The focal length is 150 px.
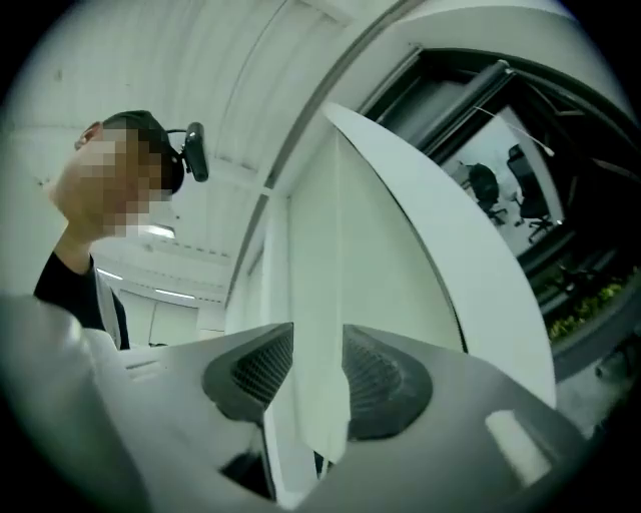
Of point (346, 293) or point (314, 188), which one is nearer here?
point (346, 293)

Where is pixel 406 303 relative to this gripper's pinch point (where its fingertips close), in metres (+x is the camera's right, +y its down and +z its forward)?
(0.208, 0.064, 0.205)

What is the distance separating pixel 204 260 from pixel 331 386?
2723mm

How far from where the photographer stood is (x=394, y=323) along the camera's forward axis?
32.0 centimetres

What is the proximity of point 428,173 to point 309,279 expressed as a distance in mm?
592

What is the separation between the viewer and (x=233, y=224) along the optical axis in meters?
1.843

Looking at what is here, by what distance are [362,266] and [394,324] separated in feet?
0.627

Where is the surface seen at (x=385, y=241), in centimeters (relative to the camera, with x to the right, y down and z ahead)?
(18.5, -3.0, 40.3)

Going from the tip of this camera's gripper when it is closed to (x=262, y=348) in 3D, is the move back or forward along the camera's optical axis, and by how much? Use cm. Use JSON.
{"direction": "back", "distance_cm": 3.4}

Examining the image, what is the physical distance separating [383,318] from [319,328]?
274 mm

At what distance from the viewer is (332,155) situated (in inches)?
30.77

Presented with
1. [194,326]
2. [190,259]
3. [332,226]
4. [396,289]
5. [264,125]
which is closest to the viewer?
[396,289]

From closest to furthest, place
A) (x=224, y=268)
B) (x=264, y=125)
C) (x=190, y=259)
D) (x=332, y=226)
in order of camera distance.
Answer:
1. (x=332, y=226)
2. (x=264, y=125)
3. (x=190, y=259)
4. (x=224, y=268)

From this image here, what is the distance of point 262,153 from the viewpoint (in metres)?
1.178

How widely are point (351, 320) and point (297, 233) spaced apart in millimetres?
630

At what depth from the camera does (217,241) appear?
82.17 inches

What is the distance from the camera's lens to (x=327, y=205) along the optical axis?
708 millimetres

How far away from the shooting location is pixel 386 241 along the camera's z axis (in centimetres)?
40.0

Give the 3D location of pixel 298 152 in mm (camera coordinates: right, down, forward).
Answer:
(-146, -720, 969)

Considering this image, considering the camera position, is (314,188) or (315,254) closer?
(315,254)

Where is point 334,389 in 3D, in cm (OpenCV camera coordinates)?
(4.8, 44.4, 39.0)

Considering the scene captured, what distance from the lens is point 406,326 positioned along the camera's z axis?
0.295m

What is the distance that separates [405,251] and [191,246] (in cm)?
291.3

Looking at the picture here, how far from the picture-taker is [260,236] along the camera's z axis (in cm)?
166.3

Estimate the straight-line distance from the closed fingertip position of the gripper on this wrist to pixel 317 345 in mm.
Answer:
509

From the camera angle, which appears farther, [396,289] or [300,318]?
[300,318]

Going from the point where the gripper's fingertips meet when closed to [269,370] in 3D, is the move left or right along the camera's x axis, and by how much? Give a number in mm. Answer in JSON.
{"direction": "left", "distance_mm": 25}
